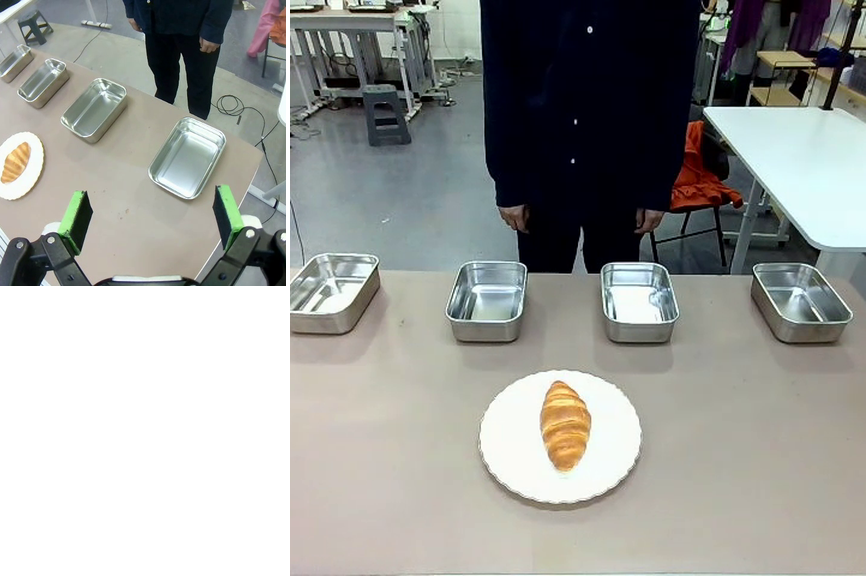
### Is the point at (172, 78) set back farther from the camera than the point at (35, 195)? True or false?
True

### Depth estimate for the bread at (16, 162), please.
0.56 m

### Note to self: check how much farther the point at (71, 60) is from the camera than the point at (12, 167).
1.62 m

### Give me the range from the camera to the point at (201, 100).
1.27 m

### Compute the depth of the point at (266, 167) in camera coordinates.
1.33 m

